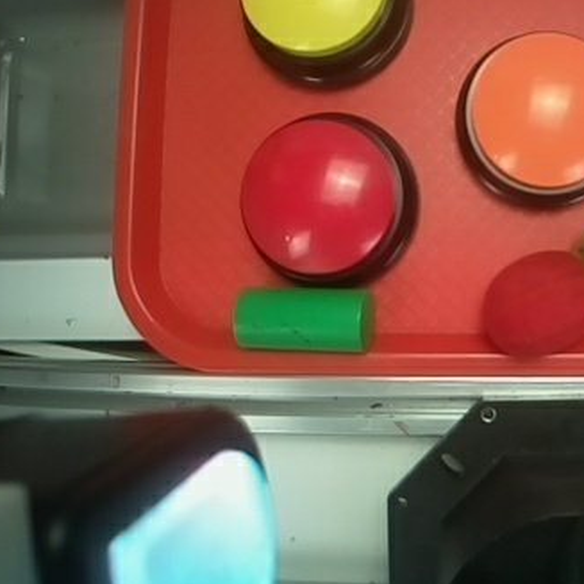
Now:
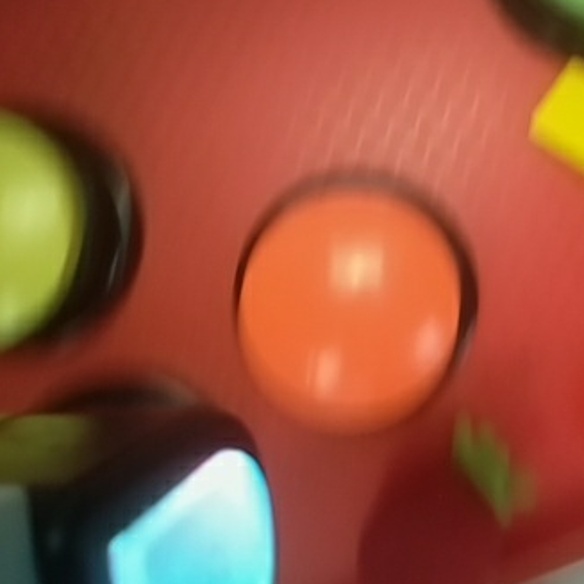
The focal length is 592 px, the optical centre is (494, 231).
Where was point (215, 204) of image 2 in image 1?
[464, 34]
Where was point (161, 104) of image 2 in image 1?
out of view
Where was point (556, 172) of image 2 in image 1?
out of view
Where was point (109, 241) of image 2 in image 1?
[391, 31]
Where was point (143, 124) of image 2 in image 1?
out of view
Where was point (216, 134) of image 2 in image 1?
out of view
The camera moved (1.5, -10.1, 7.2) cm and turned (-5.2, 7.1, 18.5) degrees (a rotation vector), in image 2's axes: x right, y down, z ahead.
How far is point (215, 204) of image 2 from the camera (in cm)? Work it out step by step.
In image 1: (464, 34)
Lens distortion: small
Without the rotation = (464, 34) rotated by (5.2, -7.1, -18.5) degrees = (315, 2)
Shift in y = 2 - 204 = -202 px
Pixels from centre = 2 - 231 = -229 px
Depth = (focal length × move down - pixels from centre × move ahead) / shift = (592 × (-10.1) - (-229) × 7.2) / (-202) = (-5979.2 - (-1648.8)) / (-202) = -4330.4 / (-202) = 21.4 cm
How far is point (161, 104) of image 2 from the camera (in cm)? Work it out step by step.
In image 1: out of view, so can't triangulate
Depth by eye ≈ 20.9 cm
